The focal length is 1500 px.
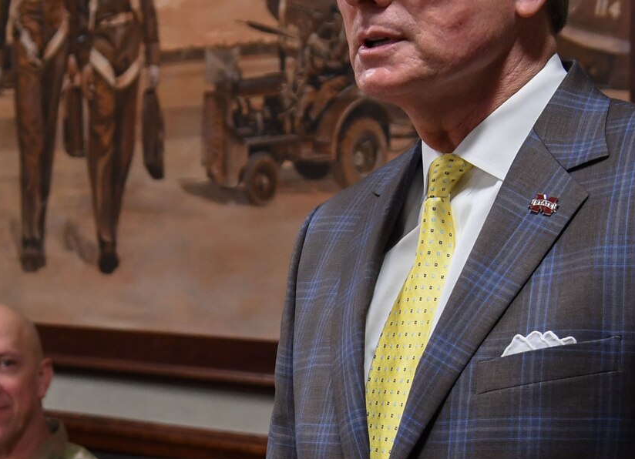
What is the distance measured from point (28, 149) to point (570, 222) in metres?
2.84

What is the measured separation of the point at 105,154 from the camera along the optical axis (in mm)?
3927

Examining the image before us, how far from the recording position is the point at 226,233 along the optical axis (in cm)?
369

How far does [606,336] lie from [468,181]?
0.97 feet

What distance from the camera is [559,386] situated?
4.57 feet

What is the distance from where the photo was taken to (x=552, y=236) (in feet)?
4.78

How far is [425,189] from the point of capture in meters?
1.66

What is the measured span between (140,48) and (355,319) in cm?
235

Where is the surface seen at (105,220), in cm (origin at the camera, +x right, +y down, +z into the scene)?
(-56, -2, 394)

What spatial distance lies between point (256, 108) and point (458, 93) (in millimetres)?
2024

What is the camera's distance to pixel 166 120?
3.78 meters

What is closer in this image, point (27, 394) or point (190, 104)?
point (27, 394)

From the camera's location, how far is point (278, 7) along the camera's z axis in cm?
355

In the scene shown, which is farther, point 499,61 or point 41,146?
point 41,146

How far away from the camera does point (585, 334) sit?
1.39 m

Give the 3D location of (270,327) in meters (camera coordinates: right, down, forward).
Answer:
(-0.11, 0.24, 3.59)

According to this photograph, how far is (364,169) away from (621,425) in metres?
2.04

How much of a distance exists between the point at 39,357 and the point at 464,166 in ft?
5.96

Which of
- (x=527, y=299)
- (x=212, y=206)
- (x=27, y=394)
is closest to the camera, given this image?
(x=527, y=299)

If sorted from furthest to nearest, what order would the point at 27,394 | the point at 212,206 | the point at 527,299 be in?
the point at 212,206 → the point at 27,394 → the point at 527,299

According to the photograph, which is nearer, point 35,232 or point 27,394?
point 27,394

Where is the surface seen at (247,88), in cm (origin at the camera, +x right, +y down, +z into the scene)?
(-17, -34, 361)

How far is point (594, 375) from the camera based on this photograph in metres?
1.38
